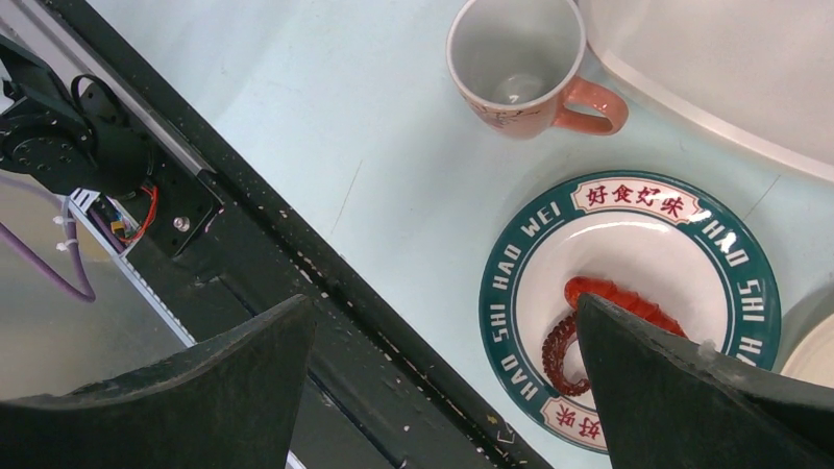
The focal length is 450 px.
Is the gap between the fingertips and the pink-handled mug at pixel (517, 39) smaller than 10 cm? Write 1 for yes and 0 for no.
0

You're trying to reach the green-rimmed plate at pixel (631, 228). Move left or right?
right

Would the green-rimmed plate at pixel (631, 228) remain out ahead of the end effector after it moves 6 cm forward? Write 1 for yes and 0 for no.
1

